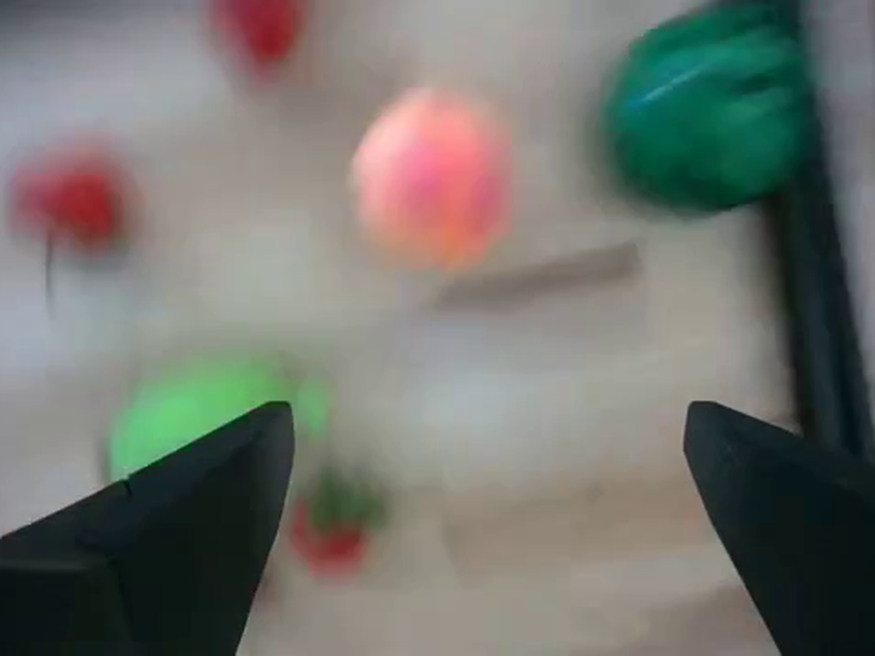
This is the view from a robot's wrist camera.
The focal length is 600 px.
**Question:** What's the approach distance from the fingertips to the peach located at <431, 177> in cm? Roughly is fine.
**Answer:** 9 centimeters

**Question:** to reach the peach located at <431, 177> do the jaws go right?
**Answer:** no

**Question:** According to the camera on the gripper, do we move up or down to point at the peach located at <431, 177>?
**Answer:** up

